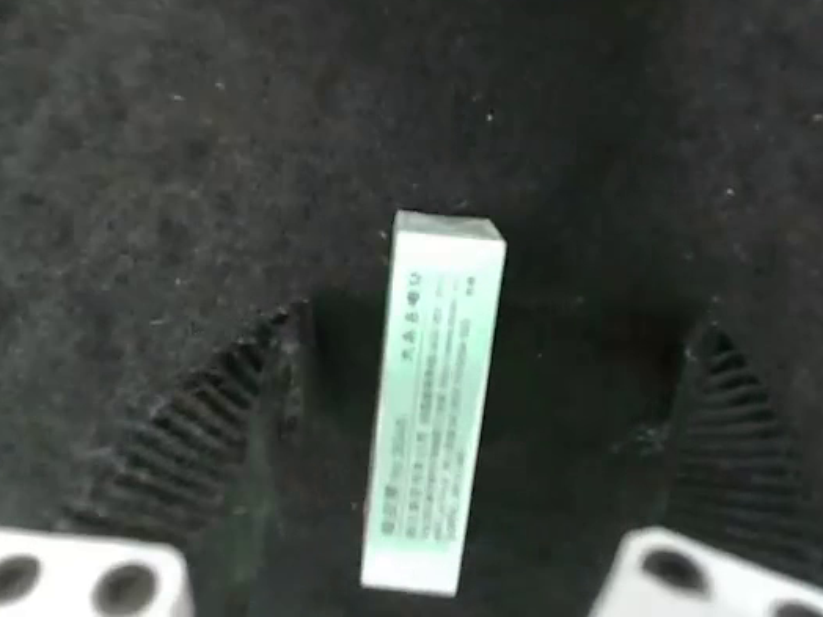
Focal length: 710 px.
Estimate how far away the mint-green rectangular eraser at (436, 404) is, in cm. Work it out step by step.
Actual size ~ 1.7 cm
Endpoints: (377, 398), (483, 409)
Size in the image = sqrt((483 - 377)**2 + (409 - 398)**2) = 107 px
Distance from the camera = focal length * actual size / size in the image = 710 * 1.7 / 107 = 11.3 cm
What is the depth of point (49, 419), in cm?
14.0
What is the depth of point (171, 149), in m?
0.127
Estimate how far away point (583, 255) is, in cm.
12.6
